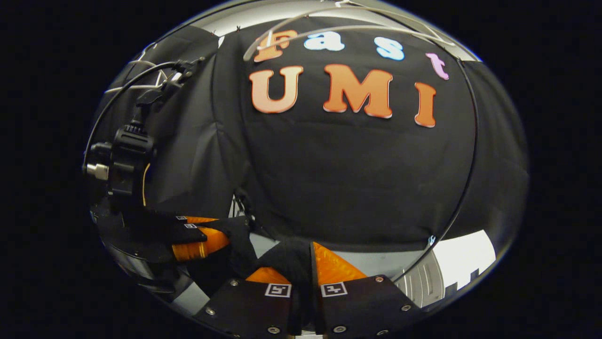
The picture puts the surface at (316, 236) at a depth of 108.3 centimetres.
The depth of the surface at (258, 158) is 89.6 centimetres.
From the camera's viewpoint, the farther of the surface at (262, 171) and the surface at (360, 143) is the surface at (262, 171).
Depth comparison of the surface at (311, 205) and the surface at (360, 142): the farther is the surface at (311, 205).
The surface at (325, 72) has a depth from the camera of 62.3 centimetres.
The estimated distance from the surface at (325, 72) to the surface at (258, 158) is 69.4 centimetres.
